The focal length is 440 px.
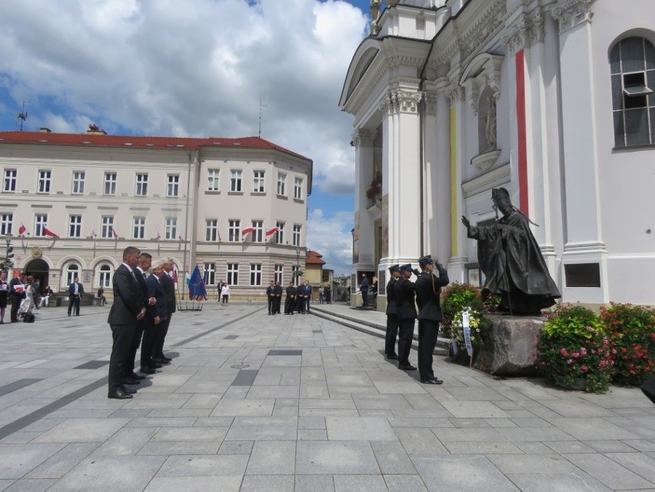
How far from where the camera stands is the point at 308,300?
24.9m

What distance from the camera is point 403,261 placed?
20.6 meters

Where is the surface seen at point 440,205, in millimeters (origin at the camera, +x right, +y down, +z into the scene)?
(5395, -1938, 20828)

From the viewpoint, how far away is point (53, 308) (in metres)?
28.4

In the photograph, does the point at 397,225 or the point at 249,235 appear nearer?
the point at 397,225

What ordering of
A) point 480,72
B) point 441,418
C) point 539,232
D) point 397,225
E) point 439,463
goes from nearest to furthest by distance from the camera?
point 439,463, point 441,418, point 539,232, point 480,72, point 397,225

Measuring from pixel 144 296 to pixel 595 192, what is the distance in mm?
12211

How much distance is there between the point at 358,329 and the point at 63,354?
8479 mm

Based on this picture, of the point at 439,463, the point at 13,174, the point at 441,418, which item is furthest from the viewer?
the point at 13,174

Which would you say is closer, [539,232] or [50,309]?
[539,232]

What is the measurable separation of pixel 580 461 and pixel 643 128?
1242cm

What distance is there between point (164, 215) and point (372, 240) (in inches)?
912

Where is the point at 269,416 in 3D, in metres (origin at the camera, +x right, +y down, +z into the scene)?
(-0.65, 1.91, 4.92)

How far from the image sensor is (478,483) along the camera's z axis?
334cm

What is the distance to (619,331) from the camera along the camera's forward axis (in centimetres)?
652

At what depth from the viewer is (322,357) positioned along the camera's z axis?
8.77m

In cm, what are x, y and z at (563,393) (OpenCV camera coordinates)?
(326, 203, 604)

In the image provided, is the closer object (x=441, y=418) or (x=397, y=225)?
(x=441, y=418)

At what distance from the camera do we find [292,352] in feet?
30.9

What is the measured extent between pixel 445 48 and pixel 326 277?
4882cm

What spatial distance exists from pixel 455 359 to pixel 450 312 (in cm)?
105

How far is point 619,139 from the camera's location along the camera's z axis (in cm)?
1270

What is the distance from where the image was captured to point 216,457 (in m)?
3.74
